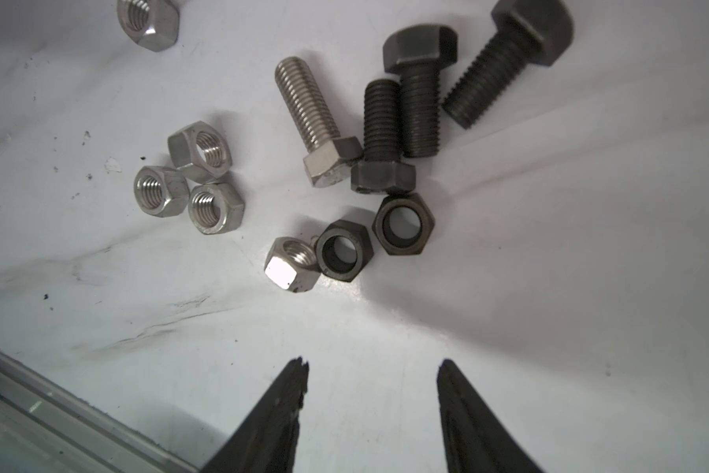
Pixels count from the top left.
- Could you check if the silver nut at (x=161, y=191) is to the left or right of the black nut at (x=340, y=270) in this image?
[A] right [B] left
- B
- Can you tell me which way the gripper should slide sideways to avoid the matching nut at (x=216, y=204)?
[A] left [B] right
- B
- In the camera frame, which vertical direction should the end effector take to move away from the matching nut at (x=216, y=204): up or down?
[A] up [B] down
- B
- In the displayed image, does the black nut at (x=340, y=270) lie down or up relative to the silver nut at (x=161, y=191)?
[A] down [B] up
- A
